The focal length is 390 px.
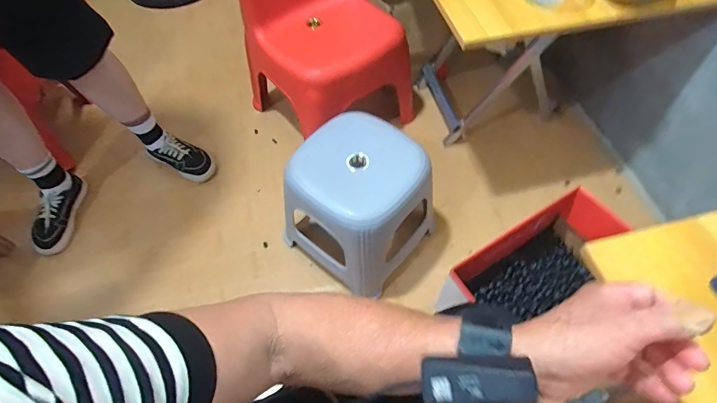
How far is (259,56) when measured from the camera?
43.52 inches

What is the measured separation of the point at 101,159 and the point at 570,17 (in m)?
1.300

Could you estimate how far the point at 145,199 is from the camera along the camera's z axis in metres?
1.134

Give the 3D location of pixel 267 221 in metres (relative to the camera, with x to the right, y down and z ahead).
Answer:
(-0.254, 0.056, 1.099)

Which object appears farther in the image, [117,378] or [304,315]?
[304,315]

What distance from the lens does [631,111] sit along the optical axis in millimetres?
1138

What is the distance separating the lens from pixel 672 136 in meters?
0.997

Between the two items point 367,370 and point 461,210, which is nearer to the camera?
point 367,370

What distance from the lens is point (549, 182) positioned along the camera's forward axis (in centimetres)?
113.3

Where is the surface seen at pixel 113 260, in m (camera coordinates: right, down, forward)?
(-0.683, 0.165, 1.102)

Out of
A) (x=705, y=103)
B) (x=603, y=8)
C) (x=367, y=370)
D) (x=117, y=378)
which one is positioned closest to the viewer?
(x=117, y=378)

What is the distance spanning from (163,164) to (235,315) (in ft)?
3.280

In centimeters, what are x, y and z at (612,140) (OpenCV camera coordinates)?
(78.9, -18.8, 122.5)

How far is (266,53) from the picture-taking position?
3.600ft

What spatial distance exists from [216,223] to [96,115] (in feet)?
1.905

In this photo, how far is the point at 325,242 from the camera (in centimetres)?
113.2

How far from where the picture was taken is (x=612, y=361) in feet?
0.889

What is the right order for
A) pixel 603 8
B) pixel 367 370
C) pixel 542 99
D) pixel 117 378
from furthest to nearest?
pixel 542 99
pixel 603 8
pixel 367 370
pixel 117 378

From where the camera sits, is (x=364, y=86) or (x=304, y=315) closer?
(x=304, y=315)

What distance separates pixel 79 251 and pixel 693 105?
5.373ft

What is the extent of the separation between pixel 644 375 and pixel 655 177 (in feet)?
3.179

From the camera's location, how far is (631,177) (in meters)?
1.136

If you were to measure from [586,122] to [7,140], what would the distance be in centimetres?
157.6
